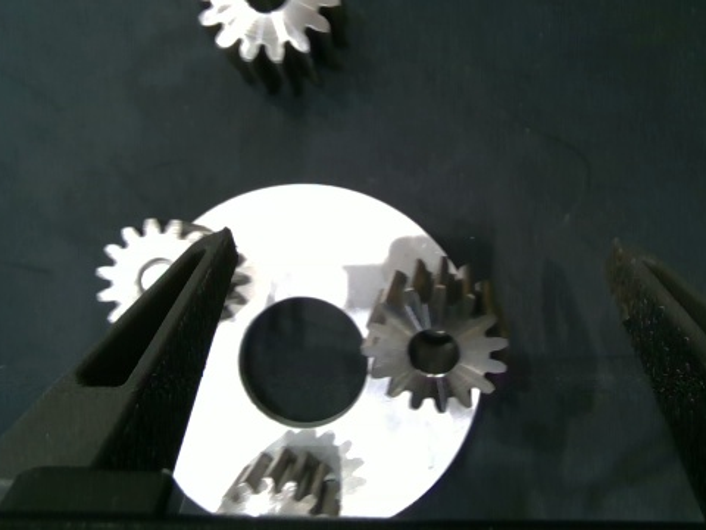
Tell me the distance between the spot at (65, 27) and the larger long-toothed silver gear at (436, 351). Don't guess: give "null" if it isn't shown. I'd say 20 cm.
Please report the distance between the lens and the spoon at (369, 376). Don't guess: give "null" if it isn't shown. null
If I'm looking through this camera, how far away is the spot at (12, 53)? The depth is 20 cm.
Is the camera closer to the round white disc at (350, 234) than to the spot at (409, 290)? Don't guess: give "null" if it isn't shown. No
